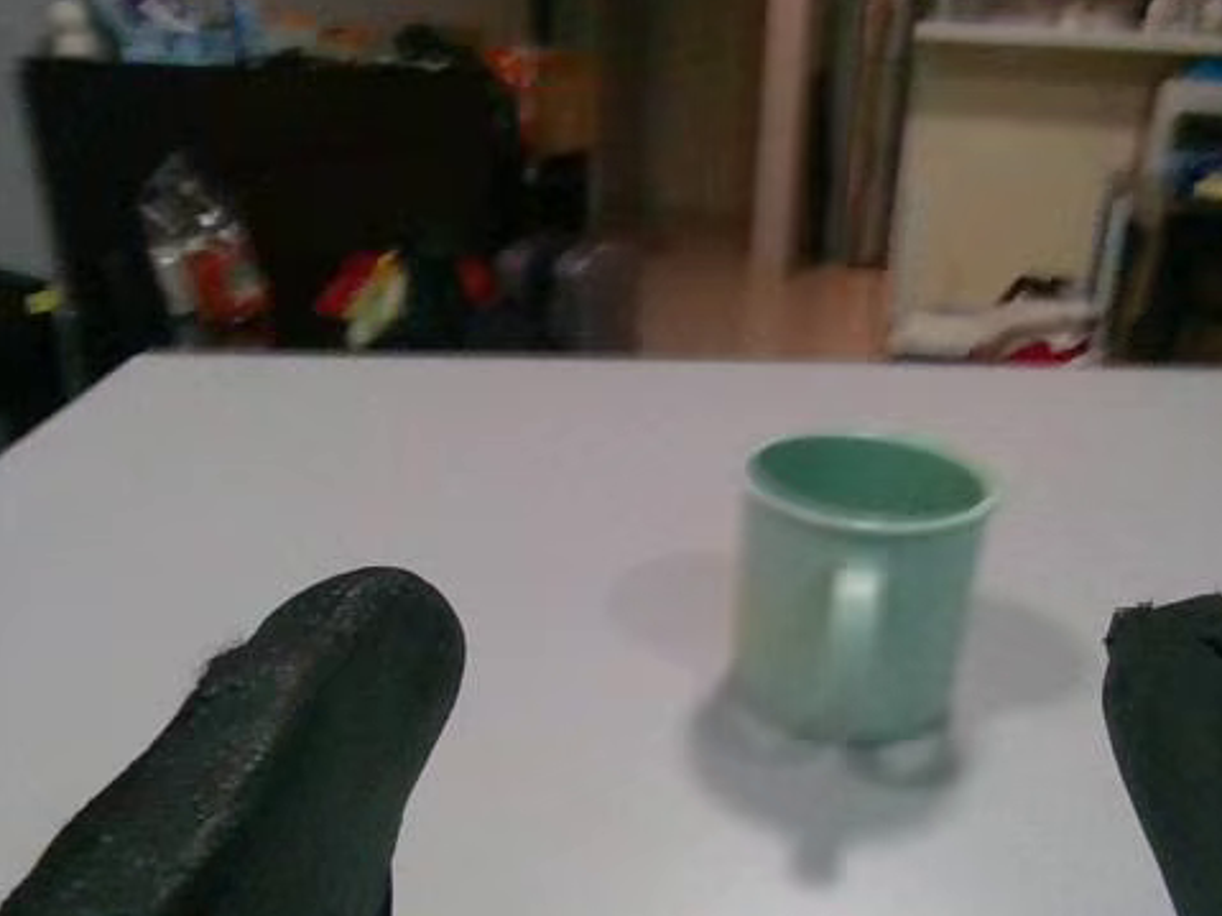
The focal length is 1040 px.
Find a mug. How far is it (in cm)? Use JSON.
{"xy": [861, 585], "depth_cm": 30.1}
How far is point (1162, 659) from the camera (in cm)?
9.3
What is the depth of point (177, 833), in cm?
6.1
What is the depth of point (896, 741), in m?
0.333
